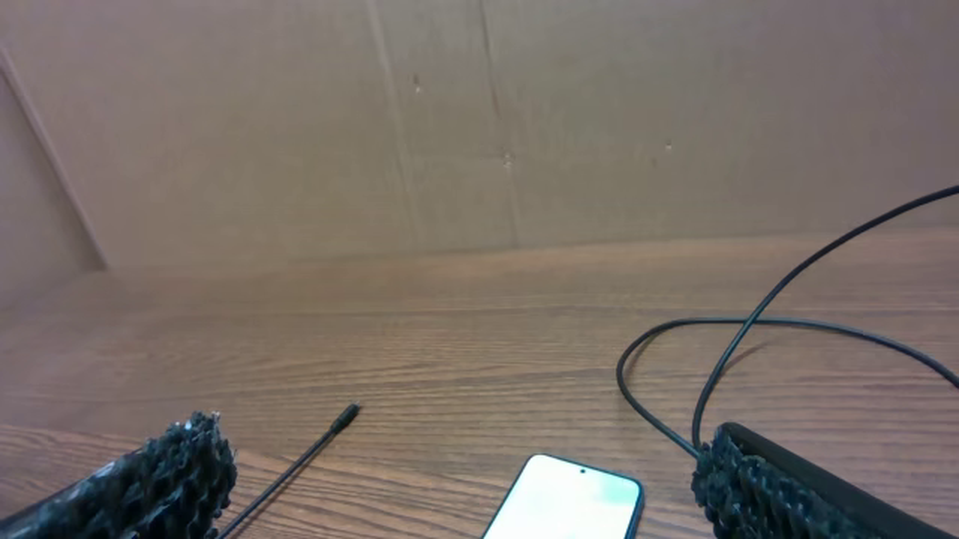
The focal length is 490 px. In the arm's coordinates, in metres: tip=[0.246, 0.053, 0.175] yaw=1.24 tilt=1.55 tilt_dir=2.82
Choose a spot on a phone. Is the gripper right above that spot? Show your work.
Phone: pixel (567, 497)
Going straight down, the gripper lands: below the picture
Offset right in the picture ≈ 0.021 m
Offset up in the picture ≈ 0.127 m
Picture right, in the arm's axes = (cos(yaw), sin(yaw)) = (cos(1.24), sin(1.24)) = (0.325, 0.946)
Picture up, in the arm's axes = (-sin(yaw), cos(yaw)) = (-0.946, 0.325)
Move = offset right · picture right + offset up · picture up = 0.021 · (0.325, 0.946) + 0.127 · (-0.946, 0.325) = (-0.113, 0.061) m
New position = tip + move = (0.246, 0.053) + (-0.113, 0.061) = (0.133, 0.114) m
Length of the move = √((-0.113)² + 0.061²) = 0.128 m
Lined up (within 0.02 m)? 0.128 ≥ 0.02, so no
